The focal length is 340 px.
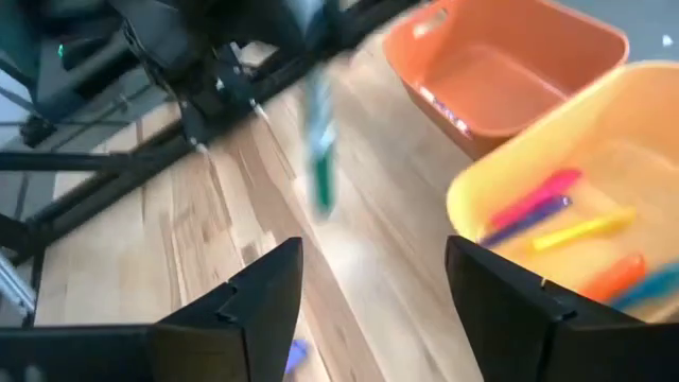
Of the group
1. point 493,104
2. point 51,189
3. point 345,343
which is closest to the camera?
point 345,343

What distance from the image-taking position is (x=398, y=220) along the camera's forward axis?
35.5 cm

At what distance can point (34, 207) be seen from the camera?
571 mm

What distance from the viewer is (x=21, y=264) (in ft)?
1.752

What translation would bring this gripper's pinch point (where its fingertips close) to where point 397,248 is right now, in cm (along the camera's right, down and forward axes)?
(4.1, 3.8, 23.0)

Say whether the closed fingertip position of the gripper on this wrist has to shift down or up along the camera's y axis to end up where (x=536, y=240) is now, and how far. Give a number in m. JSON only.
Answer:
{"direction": "down", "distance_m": 0.023}

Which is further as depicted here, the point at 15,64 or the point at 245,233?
the point at 15,64

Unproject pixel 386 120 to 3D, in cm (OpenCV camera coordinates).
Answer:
(5.3, -8.8, 43.3)

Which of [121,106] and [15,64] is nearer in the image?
[15,64]

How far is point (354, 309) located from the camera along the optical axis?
32.3cm

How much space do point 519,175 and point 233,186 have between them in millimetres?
347

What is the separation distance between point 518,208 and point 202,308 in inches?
11.97

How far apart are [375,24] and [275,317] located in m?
0.548

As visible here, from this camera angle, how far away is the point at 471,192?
0.276 metres

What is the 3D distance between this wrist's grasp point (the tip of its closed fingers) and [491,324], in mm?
40

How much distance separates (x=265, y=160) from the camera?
1.548 ft

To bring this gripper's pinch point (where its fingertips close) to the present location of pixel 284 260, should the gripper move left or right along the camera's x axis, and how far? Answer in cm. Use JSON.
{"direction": "left", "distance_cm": 2.6}

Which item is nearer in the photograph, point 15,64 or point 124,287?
point 124,287

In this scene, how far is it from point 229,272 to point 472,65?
383mm

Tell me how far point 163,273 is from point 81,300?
136 mm

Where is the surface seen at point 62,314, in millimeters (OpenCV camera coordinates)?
(-378, 165, 455)

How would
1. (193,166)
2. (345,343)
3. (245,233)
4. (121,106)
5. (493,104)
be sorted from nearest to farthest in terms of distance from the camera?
(345,343) < (493,104) < (245,233) < (193,166) < (121,106)

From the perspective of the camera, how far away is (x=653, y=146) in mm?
290

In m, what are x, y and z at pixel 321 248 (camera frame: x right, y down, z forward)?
(-0.024, 0.062, 0.369)

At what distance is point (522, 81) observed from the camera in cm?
38.1

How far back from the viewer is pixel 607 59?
290 mm

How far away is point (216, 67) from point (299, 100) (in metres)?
0.136
